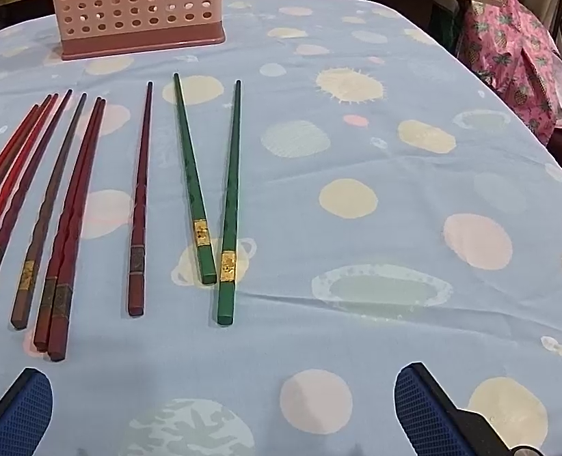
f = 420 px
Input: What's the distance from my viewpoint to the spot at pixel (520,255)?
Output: 23.1 centimetres
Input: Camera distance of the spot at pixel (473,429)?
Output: 8.0 centimetres
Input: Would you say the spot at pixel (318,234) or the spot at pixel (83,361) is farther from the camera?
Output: The spot at pixel (318,234)
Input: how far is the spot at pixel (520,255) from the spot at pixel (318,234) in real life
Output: 12.8 centimetres
